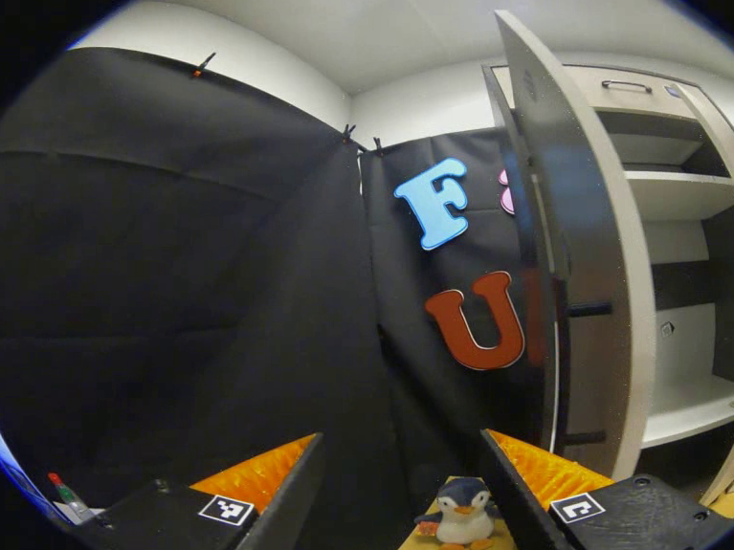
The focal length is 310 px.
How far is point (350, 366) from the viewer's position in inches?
33.82

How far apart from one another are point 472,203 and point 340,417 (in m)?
0.85

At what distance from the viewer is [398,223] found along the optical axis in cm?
104.0

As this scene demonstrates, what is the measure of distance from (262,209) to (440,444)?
0.99 metres

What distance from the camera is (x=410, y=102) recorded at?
55.18 inches

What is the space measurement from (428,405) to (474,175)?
2.922 feet

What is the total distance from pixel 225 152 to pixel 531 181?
25.92 inches

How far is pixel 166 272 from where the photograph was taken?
51.8 centimetres

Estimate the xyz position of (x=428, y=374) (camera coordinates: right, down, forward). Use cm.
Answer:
(19.4, 36.4, 92.2)

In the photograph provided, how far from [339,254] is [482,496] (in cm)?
81.4

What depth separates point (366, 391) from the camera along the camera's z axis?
0.89 m

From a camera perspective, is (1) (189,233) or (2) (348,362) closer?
(1) (189,233)

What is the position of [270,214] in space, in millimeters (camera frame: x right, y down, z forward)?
(-247, -176, 741)

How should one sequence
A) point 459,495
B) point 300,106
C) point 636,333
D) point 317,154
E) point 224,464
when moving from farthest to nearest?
point 300,106, point 317,154, point 224,464, point 459,495, point 636,333

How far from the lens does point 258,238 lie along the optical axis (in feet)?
2.32

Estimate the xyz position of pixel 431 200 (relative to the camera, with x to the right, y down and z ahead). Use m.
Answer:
(0.212, -0.292, 0.999)

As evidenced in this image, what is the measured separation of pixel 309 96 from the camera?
136.0cm

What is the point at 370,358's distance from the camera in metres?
0.94

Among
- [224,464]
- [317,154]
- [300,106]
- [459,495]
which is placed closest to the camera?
[459,495]

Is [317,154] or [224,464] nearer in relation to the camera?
[224,464]

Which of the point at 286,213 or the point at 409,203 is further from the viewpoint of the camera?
the point at 409,203

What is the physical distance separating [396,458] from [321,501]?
0.38 metres

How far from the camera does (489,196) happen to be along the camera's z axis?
905 mm
